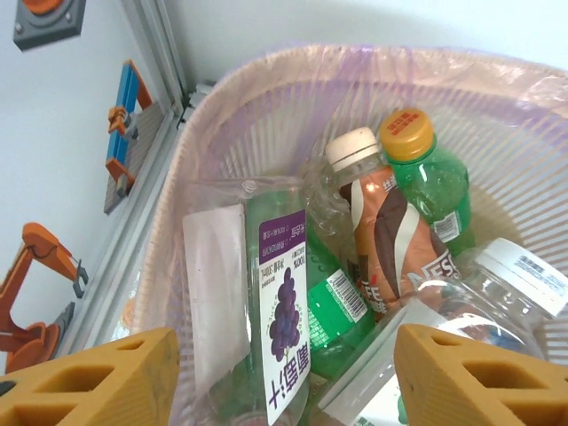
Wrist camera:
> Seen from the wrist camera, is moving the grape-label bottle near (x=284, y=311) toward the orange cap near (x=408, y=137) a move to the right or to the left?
right
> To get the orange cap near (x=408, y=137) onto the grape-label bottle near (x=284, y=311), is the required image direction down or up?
down
